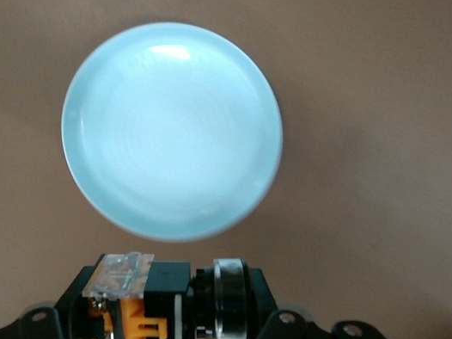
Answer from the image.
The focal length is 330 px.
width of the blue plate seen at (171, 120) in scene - 7 inches
